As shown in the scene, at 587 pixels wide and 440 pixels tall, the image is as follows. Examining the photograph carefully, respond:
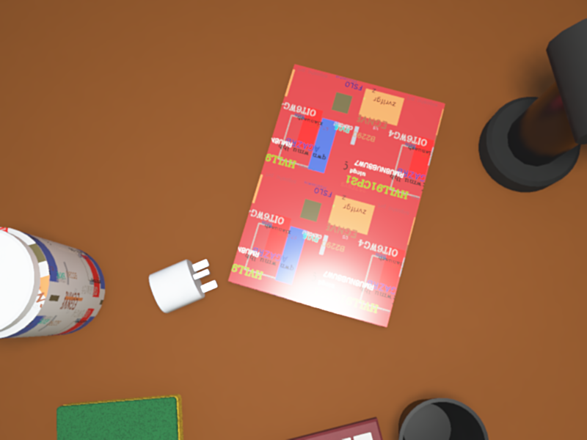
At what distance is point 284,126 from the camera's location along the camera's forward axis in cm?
58.0

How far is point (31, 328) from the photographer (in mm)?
467

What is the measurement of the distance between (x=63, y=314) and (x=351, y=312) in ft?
0.826

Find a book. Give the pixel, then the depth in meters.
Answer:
(338, 195), 0.567 meters

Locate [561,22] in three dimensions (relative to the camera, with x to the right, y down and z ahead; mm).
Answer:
(279, -206, 620)

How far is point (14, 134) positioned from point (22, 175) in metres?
0.045

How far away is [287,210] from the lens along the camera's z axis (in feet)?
1.856

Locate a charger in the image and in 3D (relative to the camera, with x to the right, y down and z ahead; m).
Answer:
(180, 284), at (-0.103, 0.059, 0.541)

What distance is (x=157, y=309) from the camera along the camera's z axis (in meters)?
0.583

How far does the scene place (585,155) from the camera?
1.956ft

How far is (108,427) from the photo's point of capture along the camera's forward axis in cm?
54.0

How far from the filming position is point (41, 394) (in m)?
0.572

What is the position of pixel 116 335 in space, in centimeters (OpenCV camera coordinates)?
(-17.2, 11.2, 58.0)

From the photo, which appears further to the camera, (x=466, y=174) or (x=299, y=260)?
(x=466, y=174)

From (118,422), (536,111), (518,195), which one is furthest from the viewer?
(518,195)

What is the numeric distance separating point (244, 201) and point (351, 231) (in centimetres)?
11.4

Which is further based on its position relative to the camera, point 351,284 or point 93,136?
point 93,136

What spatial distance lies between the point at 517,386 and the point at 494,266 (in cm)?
11.4

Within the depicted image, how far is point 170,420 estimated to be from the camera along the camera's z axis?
54.0 centimetres
